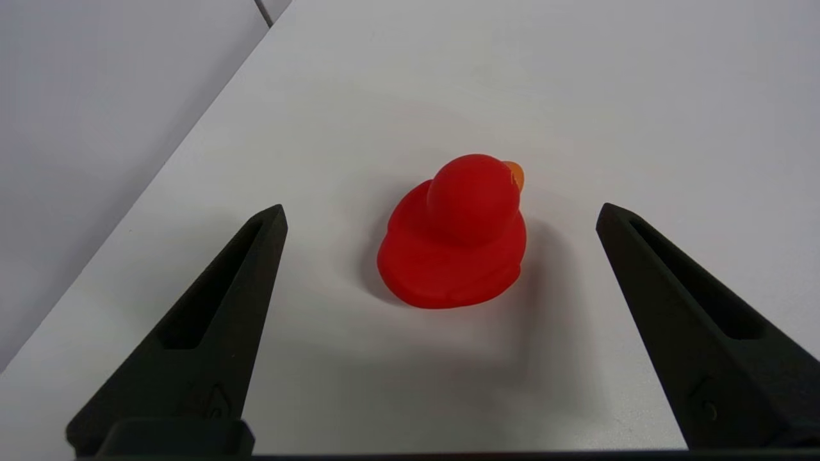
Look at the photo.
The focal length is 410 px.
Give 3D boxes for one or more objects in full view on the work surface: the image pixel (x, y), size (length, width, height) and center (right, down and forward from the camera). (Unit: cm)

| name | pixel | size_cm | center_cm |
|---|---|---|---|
| red rubber duck | [457, 239] | [4.5, 3.9, 4.1] | [1.3, 0.4, 13.0] |

